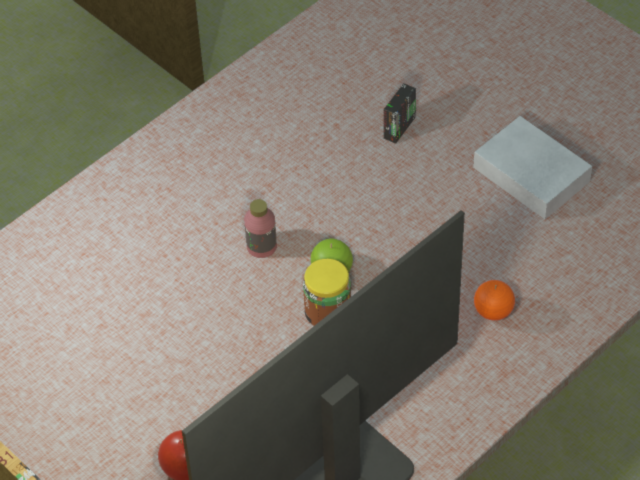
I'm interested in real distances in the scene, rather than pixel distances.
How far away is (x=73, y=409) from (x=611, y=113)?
3.769 ft

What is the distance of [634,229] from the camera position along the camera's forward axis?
10.853ft

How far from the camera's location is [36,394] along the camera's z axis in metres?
3.12

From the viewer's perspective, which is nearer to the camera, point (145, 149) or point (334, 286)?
point (334, 286)

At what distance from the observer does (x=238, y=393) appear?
2583 mm

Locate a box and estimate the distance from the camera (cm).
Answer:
(399, 113), 339.5 cm

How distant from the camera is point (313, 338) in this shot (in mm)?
2650

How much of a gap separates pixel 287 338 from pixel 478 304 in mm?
330

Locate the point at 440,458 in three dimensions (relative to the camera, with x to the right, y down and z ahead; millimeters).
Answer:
(196, 355, 3027)

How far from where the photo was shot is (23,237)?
10.934ft

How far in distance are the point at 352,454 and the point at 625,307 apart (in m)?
0.59

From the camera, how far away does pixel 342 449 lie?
2.88m

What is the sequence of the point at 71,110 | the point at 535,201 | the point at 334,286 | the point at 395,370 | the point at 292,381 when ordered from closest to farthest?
the point at 292,381 → the point at 395,370 → the point at 334,286 → the point at 535,201 → the point at 71,110

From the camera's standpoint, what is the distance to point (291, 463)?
2.84 metres

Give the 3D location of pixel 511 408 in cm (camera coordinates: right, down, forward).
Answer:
(31.7, 27.8, 308.2)

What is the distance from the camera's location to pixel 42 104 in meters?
4.58

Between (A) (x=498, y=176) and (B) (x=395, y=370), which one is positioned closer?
(B) (x=395, y=370)

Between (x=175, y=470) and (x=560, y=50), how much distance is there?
118.1 centimetres
